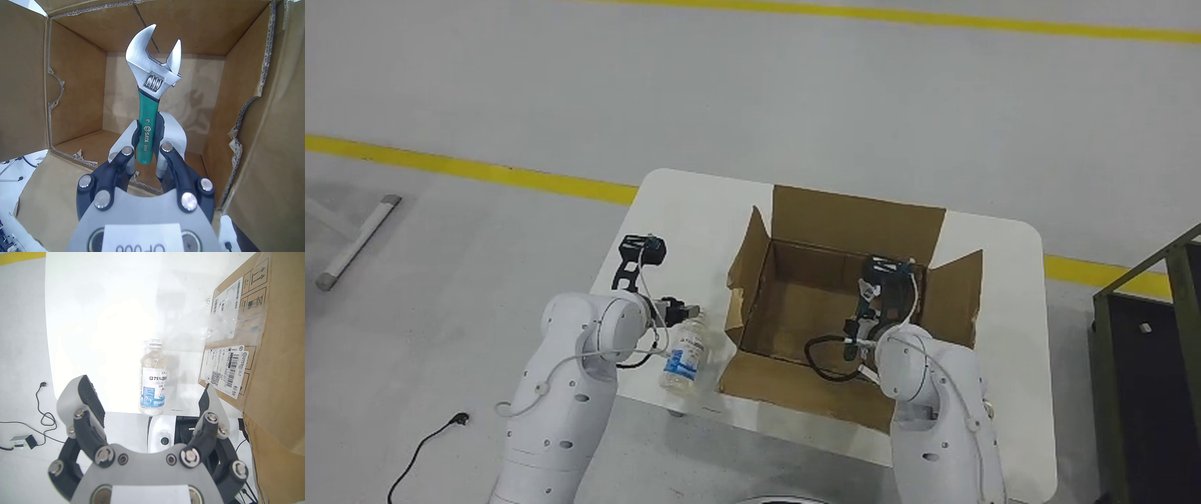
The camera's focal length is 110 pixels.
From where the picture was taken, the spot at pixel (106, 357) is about 0.299 m away.
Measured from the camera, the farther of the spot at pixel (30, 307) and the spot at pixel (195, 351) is the spot at pixel (30, 307).
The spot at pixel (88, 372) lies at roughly 0.308 m from the camera.
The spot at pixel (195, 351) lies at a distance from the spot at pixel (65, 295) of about 0.353 m.
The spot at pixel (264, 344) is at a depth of 0.132 m.
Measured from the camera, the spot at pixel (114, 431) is 1.062 m away.
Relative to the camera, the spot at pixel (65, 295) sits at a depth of 0.260 m.
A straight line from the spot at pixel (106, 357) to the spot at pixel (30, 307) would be 1.085 m long.
